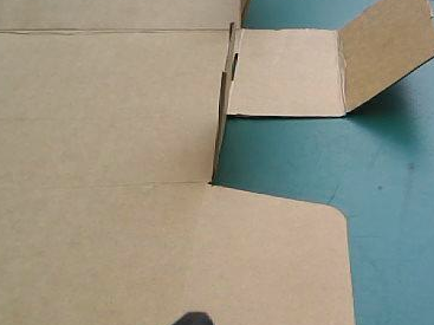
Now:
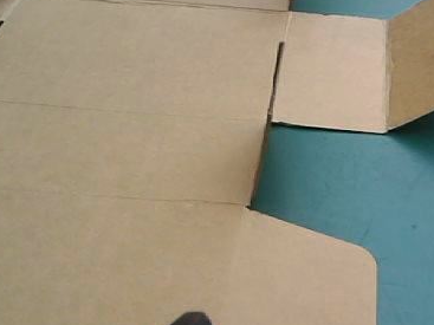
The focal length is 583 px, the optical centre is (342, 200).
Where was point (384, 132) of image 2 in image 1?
[343, 115]
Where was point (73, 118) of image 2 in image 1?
[27, 126]
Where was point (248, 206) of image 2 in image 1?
[210, 182]
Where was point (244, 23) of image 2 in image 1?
[197, 42]
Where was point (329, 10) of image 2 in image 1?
[280, 26]
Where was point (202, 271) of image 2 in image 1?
[165, 240]
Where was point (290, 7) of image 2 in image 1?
[242, 25]
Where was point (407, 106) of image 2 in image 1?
[363, 90]
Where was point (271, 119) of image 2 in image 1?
[229, 112]
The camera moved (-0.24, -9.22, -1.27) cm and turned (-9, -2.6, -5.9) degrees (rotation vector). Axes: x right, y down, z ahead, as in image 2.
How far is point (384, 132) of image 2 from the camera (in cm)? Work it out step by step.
Match in image 1: (343, 115)
Lens distortion: small
With the camera's turn undone = (343, 115) rotated by (9, 2.6, 5.9) degrees = (384, 20)
Disparity in y = 20 - 132 = -112 px
Pixels from centre = 20 - 200 = -180 px
Depth = (focal length * move down - pixels from centre * move ahead) / disparity = (583 * (-9.22) - (-180) * (-1.27)) / (-112) = (-5375.26 - 228.6) / (-112) = -5603.86 / (-112) = 50.0 cm
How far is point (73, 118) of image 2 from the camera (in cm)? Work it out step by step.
Match in image 1: (27, 126)
Lens distortion: small
With the camera's turn undone = (27, 126) rotated by (9, 2.6, 5.9) degrees = (64, 2)
Disparity in y = 2 - 118 = -116 px
Pixels from centre = 2 - 200 = -198 px
Depth = (focal length * move down - pixels from centre * move ahead) / disparity = (583 * (-9.22) - (-198) * (-1.27)) / (-116) = (-5375.26 - 251.46) / (-116) = -5626.72 / (-116) = 48.5 cm
